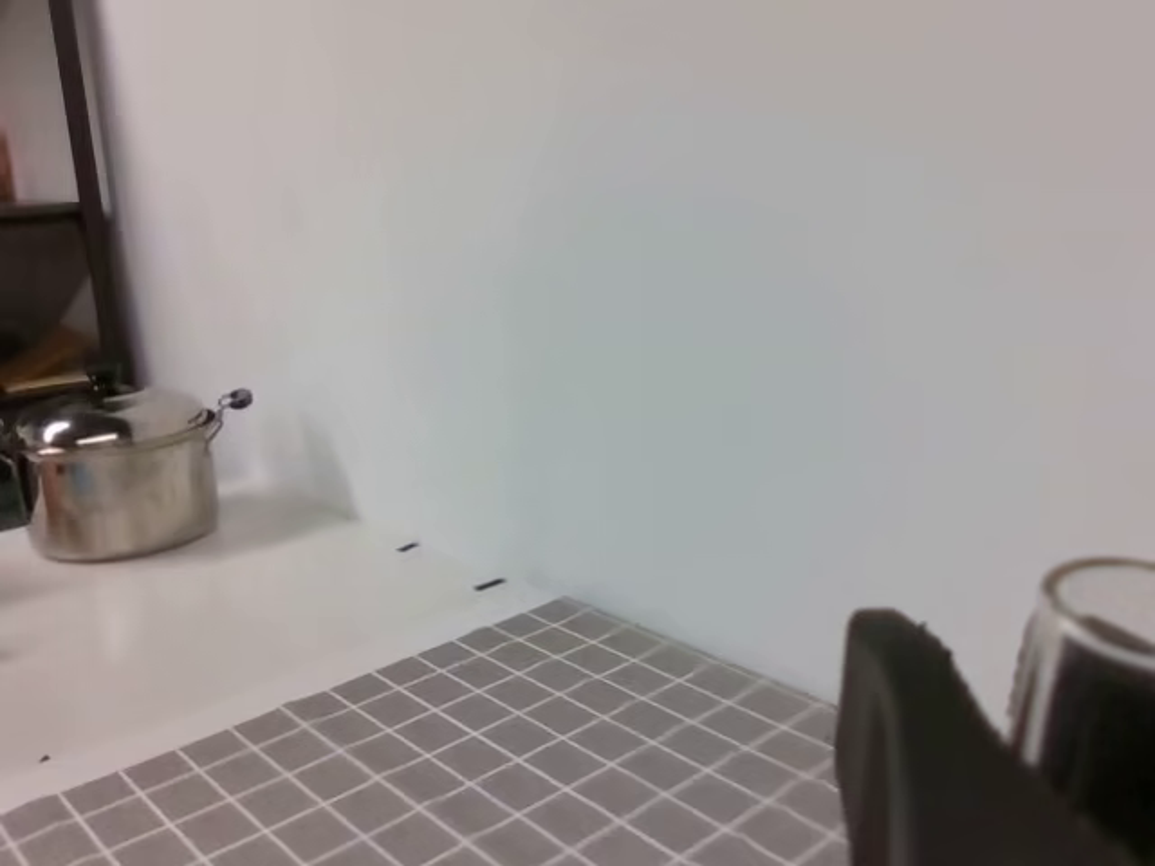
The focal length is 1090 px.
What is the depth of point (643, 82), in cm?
79.8
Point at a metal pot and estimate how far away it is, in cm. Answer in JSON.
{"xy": [114, 464], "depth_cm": 115.6}
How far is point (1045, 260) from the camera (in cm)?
60.4
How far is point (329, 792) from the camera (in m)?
0.69
